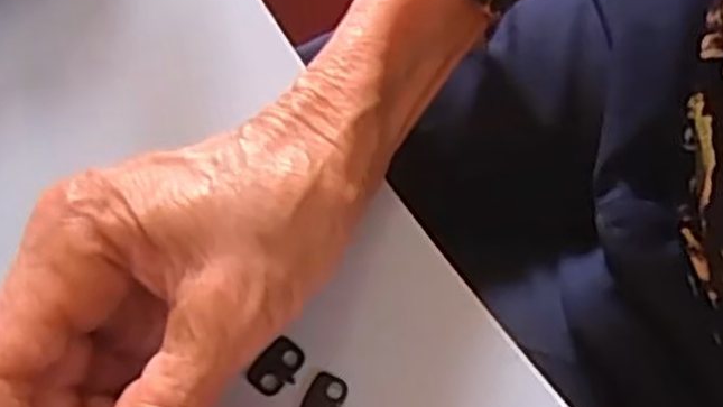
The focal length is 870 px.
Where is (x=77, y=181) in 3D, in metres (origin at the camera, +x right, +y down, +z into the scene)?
(-0.073, -0.006, 0.228)

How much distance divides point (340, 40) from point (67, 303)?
10.6 centimetres

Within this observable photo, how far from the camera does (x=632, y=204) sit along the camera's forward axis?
41.1 centimetres

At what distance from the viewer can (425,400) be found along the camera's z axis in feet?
0.912

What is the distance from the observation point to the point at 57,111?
0.989 ft

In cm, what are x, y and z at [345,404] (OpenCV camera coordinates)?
(-0.5, 6.4, 27.8)

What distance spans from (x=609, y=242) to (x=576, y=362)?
0.061 metres

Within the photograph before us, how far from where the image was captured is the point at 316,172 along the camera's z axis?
23.2 centimetres

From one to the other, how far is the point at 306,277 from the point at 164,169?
48 millimetres

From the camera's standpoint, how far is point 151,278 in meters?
0.229

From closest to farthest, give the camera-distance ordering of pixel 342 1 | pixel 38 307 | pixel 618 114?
pixel 38 307, pixel 618 114, pixel 342 1

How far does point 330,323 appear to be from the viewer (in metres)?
0.285

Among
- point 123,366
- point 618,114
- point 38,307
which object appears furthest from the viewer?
point 618,114

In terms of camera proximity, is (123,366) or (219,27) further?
(219,27)

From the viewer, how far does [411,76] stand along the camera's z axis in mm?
265

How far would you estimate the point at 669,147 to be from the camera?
40.1cm

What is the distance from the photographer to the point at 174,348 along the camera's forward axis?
221 millimetres

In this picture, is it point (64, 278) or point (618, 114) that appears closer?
point (64, 278)

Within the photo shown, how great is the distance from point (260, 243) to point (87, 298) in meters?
0.046

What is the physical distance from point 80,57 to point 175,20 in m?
0.034

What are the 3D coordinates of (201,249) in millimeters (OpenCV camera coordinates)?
(-41, 12, 223)

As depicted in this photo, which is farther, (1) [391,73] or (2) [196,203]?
(1) [391,73]

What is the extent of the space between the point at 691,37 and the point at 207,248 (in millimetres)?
270
